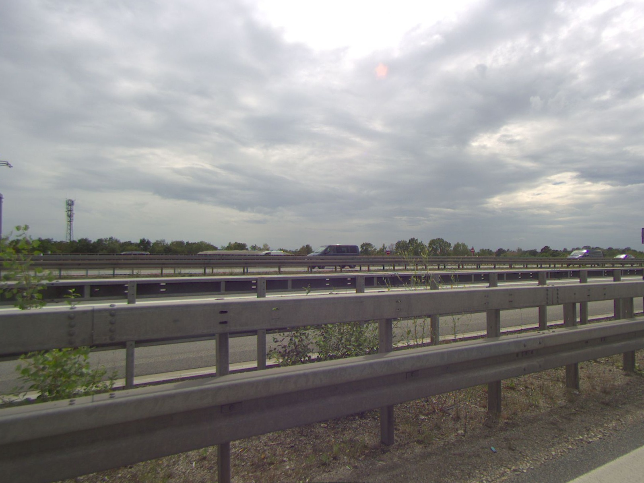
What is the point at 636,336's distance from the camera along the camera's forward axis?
174 inches

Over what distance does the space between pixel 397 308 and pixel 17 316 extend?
7.93 metres

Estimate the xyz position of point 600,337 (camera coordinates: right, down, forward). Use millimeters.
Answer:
(2954, 975, 4103)

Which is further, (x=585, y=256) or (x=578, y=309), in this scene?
(x=585, y=256)

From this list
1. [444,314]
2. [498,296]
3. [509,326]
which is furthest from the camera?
[509,326]

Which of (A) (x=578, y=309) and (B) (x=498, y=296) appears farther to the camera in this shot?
(A) (x=578, y=309)

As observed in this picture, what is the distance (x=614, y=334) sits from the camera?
13.8 ft

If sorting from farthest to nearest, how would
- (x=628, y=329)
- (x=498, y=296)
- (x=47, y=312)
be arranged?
(x=47, y=312)
(x=628, y=329)
(x=498, y=296)

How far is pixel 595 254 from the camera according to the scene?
37925 millimetres

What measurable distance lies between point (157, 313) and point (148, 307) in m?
0.78

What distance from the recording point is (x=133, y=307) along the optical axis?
8.87 m

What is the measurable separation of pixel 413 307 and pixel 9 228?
3160mm

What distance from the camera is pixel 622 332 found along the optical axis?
14.2 ft

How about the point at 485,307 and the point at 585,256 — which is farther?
the point at 585,256

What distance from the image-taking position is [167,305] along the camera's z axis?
9152 mm

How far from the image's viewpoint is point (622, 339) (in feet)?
13.7

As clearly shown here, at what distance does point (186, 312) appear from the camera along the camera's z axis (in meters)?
8.19

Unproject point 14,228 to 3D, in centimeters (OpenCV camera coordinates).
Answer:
(-238, -9, 315)

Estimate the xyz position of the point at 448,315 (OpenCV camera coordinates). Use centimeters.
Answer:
(129, 72, 396)

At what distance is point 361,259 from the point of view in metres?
24.3

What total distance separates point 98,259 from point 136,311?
11.0 metres

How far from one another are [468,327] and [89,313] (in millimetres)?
7477

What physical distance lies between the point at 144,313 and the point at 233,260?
40.8ft
